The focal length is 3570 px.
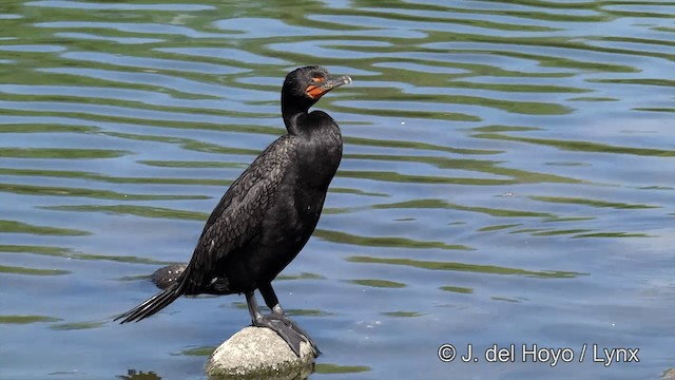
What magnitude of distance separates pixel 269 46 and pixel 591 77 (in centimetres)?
300

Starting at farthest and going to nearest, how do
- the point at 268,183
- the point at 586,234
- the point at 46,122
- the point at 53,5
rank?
the point at 53,5, the point at 46,122, the point at 586,234, the point at 268,183

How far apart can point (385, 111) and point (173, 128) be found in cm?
168

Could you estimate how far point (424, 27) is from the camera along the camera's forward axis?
29797 mm

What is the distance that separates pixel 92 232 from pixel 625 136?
4.82 meters

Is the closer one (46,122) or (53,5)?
(46,122)

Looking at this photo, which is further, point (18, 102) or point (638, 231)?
point (18, 102)

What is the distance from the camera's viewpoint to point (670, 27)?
29.7m

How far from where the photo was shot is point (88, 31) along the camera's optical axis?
2972 cm

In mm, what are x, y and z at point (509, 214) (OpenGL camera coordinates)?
(1029, -148, -21312)

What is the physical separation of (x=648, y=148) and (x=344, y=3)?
832 cm

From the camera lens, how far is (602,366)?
16.4 meters

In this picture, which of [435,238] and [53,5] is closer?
[435,238]

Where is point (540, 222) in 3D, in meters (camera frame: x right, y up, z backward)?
(1.20, -0.19, -21.05)

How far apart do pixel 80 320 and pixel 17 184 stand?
457 centimetres

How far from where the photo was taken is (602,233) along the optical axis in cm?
2055

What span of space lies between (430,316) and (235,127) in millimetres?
7027

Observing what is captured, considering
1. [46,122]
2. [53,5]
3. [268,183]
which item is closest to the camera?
[268,183]

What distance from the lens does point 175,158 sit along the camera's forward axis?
23625 millimetres

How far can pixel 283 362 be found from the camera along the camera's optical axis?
656 inches

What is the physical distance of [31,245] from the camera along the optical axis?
2045cm

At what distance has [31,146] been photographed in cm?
2409

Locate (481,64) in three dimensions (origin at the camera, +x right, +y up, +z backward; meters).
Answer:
(1.12, 0.97, -27.80)
